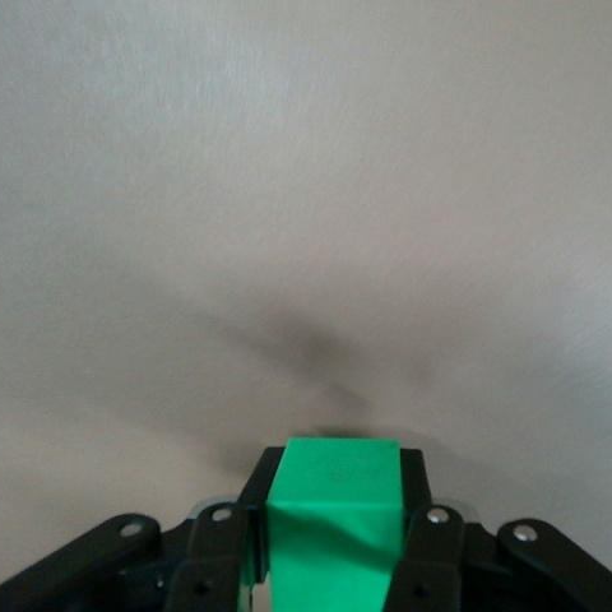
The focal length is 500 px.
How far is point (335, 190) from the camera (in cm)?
14.8
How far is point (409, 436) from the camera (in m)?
0.17
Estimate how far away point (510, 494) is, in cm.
17.1
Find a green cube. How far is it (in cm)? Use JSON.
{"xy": [337, 491], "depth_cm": 13.1}
